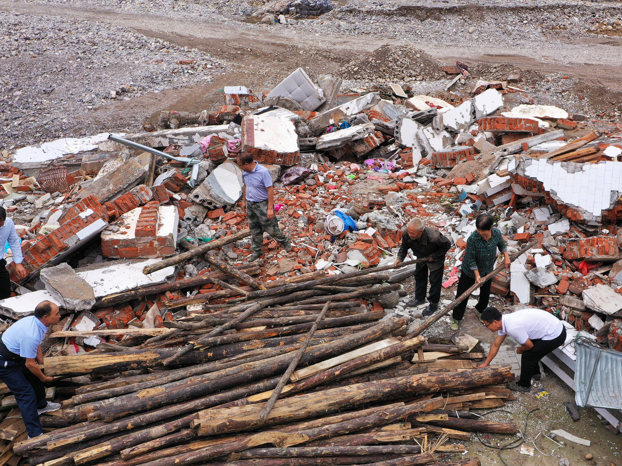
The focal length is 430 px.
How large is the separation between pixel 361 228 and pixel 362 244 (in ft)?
2.12

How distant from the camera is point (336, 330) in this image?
5.17m

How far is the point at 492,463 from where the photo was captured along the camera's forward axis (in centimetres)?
426

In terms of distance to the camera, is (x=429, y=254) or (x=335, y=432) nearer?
(x=335, y=432)

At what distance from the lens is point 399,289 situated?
6.30 m

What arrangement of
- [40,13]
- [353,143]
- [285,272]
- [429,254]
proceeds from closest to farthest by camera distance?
[429,254]
[285,272]
[353,143]
[40,13]

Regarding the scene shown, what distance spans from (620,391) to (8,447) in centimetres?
610

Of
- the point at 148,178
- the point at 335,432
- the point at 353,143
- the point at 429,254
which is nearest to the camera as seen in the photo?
the point at 335,432

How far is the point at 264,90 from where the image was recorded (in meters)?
14.2

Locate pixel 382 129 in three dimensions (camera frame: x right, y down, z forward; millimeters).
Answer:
(1752, -2563, 10734)

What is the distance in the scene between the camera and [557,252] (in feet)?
21.5

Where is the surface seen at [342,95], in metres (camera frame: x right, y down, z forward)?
(0.93, -4.05, 12.76)

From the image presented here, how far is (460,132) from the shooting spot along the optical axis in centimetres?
1040

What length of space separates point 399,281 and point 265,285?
80.7 inches

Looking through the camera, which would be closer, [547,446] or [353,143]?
[547,446]

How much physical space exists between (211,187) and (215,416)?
487 cm

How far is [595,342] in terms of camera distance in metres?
5.19

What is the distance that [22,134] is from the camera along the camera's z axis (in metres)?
11.8

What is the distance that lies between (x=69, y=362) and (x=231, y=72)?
13579mm

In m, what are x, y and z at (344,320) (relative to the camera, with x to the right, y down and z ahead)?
(0.41, 1.10, 5.41)

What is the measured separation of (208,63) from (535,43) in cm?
1340

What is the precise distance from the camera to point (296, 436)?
13.2 feet
